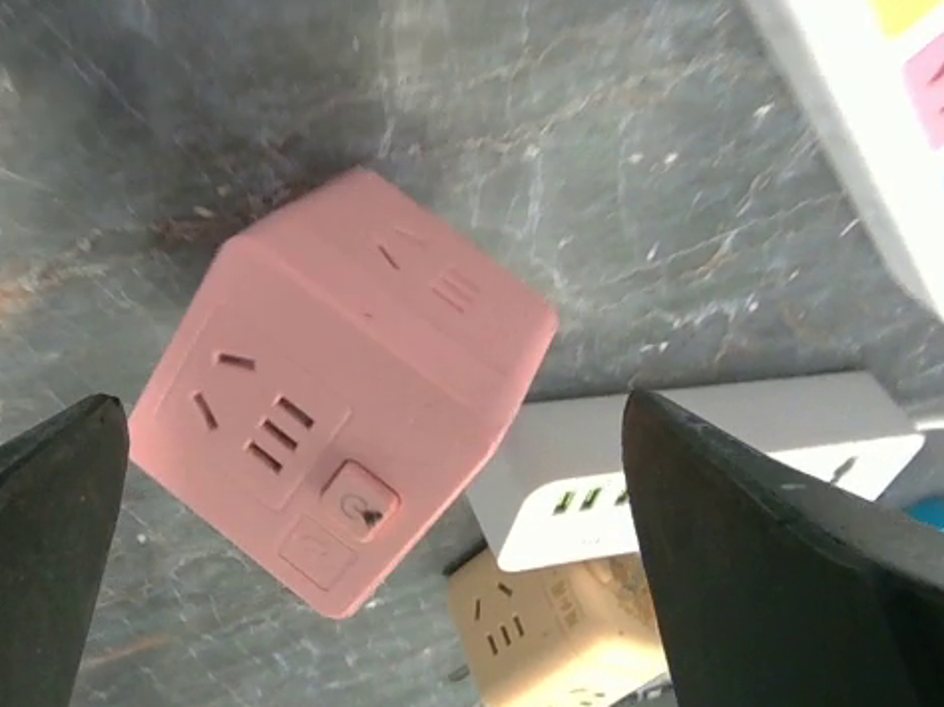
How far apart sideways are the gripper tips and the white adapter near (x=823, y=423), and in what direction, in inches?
About 6.0 inches to the right.

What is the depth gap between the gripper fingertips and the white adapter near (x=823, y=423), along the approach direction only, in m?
The white adapter near (x=823, y=423) is 0.072 metres ahead.

